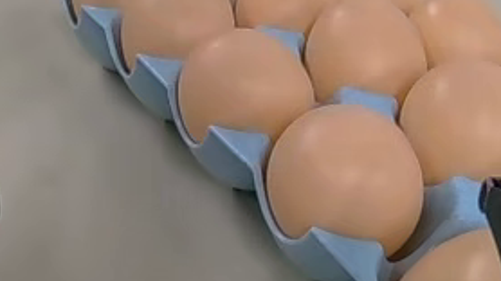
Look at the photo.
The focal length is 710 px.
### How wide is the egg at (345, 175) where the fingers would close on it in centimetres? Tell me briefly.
Just about 4.3 cm.

